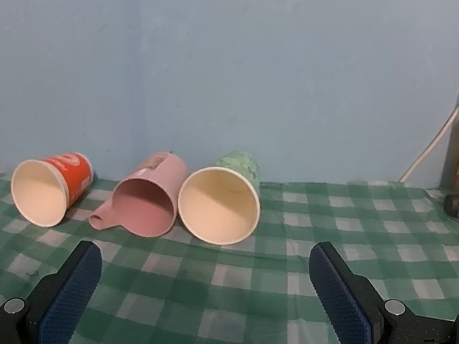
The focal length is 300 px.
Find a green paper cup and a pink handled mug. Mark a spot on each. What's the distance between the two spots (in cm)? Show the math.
Green paper cup: at (219, 205), depth ≈ 37.8 cm
Pink handled mug: at (142, 203), depth ≈ 35.1 cm
Difference across the image ≈ 9.4 cm
Depth difference = 37.8 - 35.1 = 2.7 cm
Total distance = sqrt(difference across the image^2 + depth difference^2) = sqrt(9.4^2 + 2.7^2) = 9.8 cm
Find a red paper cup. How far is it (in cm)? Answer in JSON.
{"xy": [43, 186], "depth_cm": 38.0}
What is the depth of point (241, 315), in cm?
22.2
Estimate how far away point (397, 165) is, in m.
0.41
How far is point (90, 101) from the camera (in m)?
0.43
